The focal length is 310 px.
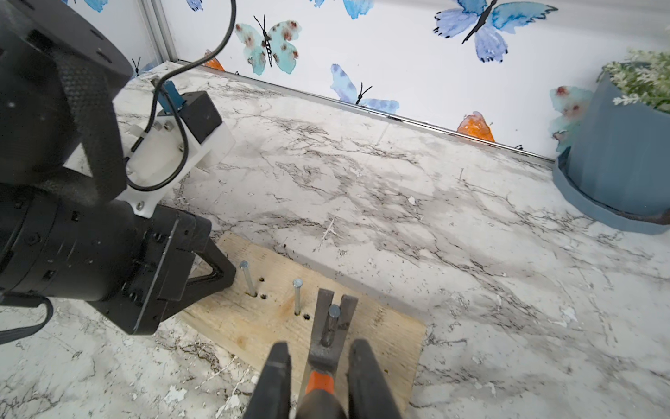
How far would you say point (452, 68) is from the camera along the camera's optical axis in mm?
471

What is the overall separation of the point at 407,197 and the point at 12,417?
416mm

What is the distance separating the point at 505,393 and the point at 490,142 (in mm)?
348

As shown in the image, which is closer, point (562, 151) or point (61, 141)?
point (61, 141)

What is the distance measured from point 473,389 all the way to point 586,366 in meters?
0.10

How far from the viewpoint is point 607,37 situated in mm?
379

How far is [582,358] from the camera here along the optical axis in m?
0.29

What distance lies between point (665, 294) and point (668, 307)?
1.4 cm

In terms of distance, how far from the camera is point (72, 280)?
146mm

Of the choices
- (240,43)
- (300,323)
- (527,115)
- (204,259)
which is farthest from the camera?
(240,43)

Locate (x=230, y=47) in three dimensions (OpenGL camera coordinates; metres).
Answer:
(-0.218, 0.314, -0.605)

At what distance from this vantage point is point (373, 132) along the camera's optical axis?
488 mm

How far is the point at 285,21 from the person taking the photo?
1.726 ft

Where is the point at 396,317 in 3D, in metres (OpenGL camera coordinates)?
(0.048, -0.079, -0.262)

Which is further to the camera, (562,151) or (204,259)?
(562,151)

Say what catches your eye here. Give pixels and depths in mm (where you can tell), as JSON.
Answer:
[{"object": "nail", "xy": [331, 314]}, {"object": "wooden board", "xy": [385, 339], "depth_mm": 250}]

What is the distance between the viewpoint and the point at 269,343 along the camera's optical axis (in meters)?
0.24

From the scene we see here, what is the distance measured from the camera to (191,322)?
0.25 m
